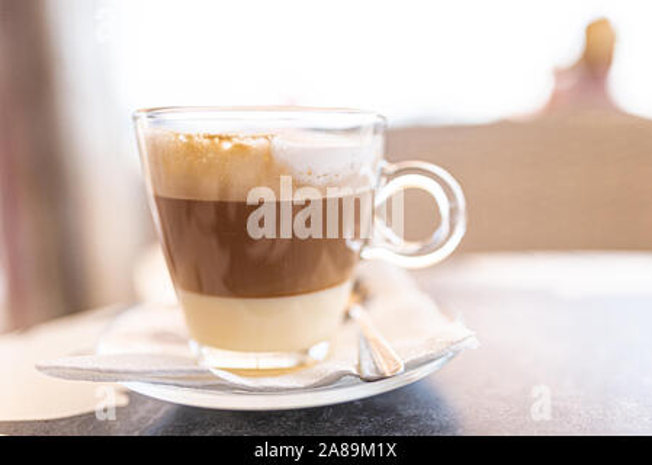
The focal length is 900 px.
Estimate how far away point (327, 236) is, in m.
0.28
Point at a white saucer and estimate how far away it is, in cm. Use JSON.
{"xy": [288, 398], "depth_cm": 24.5}
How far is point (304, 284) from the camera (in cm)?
28.6
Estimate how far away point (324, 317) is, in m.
0.29
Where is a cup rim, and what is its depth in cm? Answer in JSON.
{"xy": [251, 112], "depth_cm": 27.7}
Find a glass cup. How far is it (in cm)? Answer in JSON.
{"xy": [279, 221], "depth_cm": 27.2}
